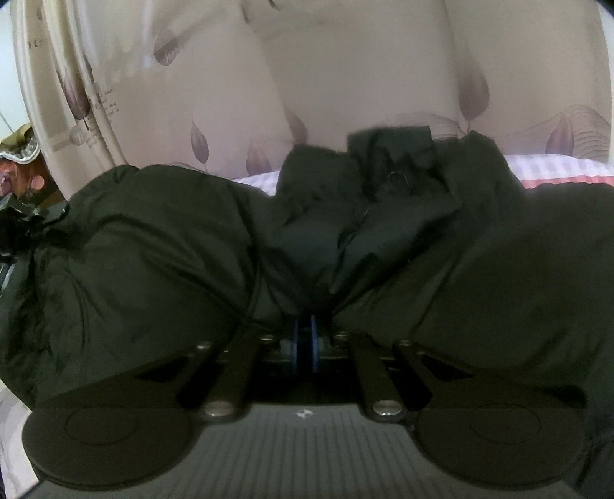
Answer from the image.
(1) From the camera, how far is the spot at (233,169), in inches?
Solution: Looks like 21.4 in.
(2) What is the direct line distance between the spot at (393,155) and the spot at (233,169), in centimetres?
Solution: That's roughly 37.6 cm.
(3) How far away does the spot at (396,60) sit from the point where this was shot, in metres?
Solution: Estimated at 0.279 m.
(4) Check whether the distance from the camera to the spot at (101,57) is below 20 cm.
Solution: No
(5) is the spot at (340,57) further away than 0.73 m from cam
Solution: No
